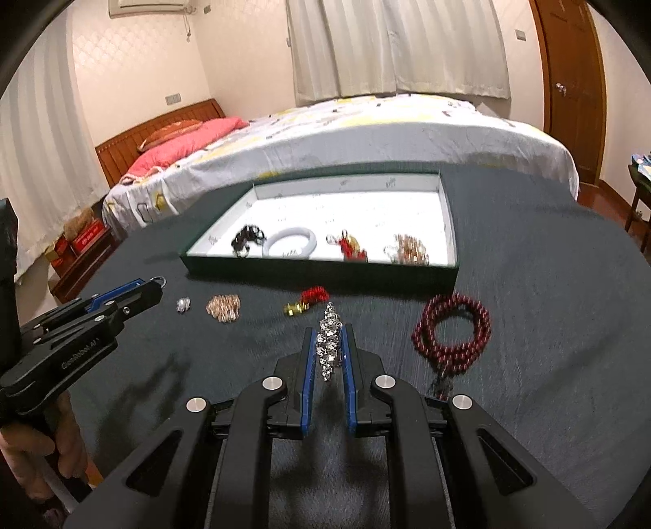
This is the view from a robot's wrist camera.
Depth to pixel (318, 309), please. Answer in cm. A rough figure will do. Number only.
22
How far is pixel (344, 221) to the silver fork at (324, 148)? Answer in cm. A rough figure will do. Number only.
no silver fork in this image
Of the tray at (322, 271) and pixel (453, 138), which is a longer way from the camera?
pixel (453, 138)
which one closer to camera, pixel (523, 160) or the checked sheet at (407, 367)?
not visible
